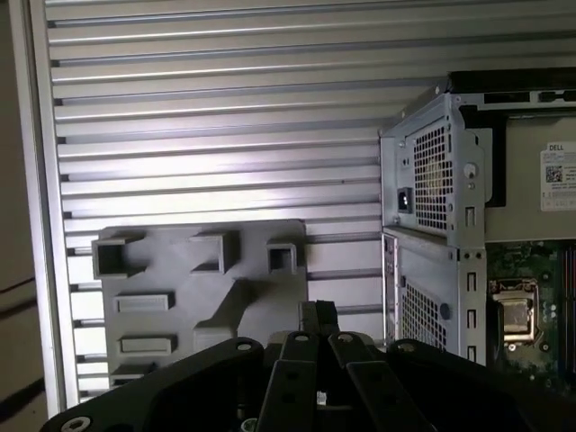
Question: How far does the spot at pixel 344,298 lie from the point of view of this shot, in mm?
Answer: The depth is 380 mm.

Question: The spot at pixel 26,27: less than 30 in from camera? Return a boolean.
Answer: true

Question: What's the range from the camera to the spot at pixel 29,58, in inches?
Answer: It's roughly 14.6 in from the lens.

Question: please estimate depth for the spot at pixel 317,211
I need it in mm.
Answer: Depth: 374 mm.

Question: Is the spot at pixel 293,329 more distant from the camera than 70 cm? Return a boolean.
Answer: false

